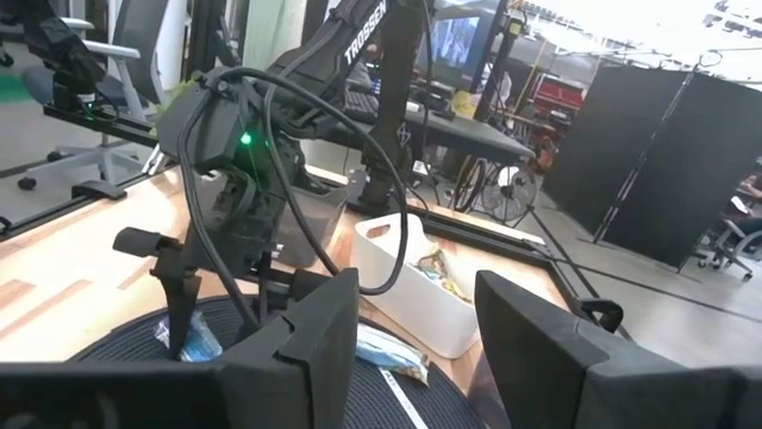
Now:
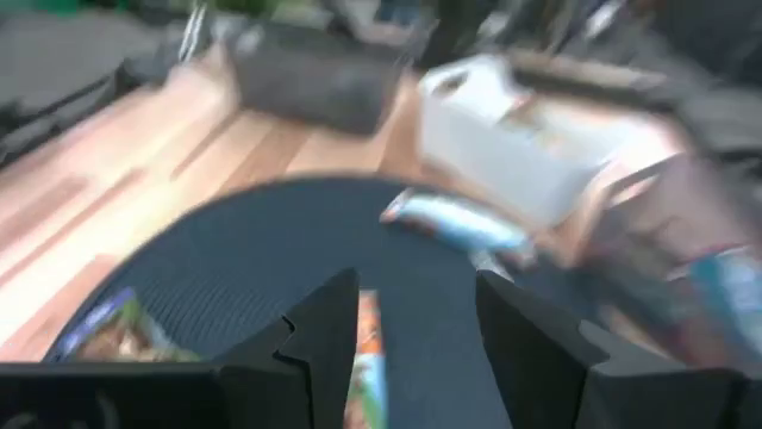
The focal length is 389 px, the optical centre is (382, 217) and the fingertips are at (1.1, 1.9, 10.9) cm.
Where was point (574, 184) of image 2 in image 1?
[466, 324]
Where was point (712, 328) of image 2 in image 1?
out of view
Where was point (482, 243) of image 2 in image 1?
[390, 359]
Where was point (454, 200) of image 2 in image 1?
[368, 325]
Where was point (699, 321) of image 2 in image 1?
out of view
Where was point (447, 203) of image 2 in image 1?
[364, 326]
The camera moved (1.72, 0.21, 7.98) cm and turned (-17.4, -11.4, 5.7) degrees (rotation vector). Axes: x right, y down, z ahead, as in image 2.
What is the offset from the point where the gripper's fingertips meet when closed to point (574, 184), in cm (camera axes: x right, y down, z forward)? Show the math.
Match in image 1: (466, 324)
Lens distortion: small, but the shift is too small to rely on once the turn is undone
Estimated depth ≈ 32.1 cm
Right of the camera ≈ 16.0 cm
Down from the camera ≈ -2.7 cm
Offset = (right, down, depth) - fingertips = (16.0, -2.7, 32.1) - (1.1, 1.9, 10.9) = (14.9, -4.6, 21.2) cm
Between the fingers? no
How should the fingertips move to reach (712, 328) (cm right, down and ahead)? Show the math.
Match in image 1: out of view, so can't triangulate
Estimated depth ≈ 25.8 cm
Right of the camera ≈ 22.2 cm
Down from the camera ≈ 7.5 cm
Offset = (right, down, depth) - fingertips = (22.2, 7.5, 25.8) - (1.1, 1.9, 10.9) = (21.1, 5.6, 14.9) cm
Between the fingers? no
